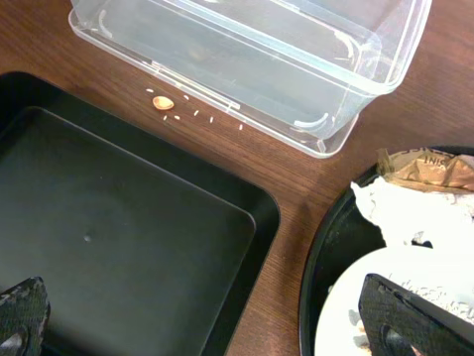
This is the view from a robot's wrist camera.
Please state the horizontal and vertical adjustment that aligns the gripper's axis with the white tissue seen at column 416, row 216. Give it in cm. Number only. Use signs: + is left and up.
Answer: -18.0, -7.7
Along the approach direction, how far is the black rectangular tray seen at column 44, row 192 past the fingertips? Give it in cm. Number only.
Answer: 17.6
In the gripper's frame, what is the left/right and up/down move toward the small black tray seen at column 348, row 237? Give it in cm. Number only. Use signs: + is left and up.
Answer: -12.8, -10.3
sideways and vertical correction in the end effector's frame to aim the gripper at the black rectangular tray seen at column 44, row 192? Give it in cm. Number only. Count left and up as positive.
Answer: 14.3, -6.2
